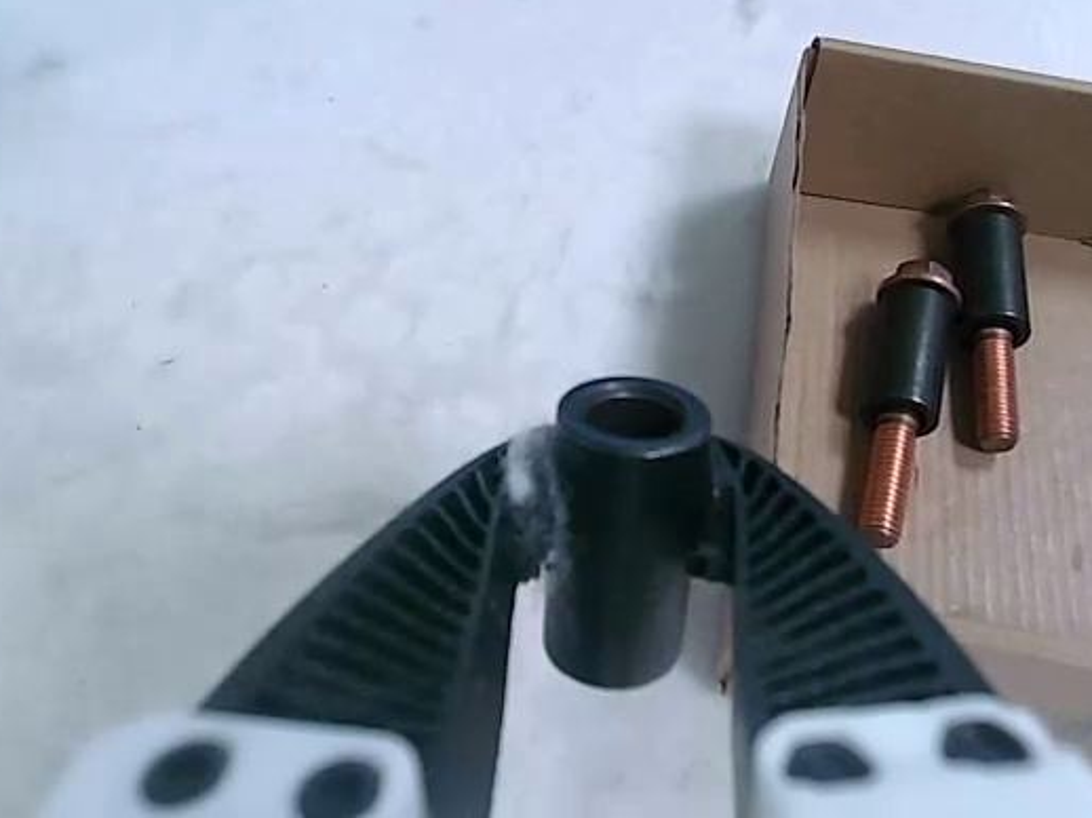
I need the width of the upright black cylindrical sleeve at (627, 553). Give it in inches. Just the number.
0.8
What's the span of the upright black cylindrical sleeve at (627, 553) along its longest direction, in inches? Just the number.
1.6
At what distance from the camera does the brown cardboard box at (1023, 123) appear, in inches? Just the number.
9.4
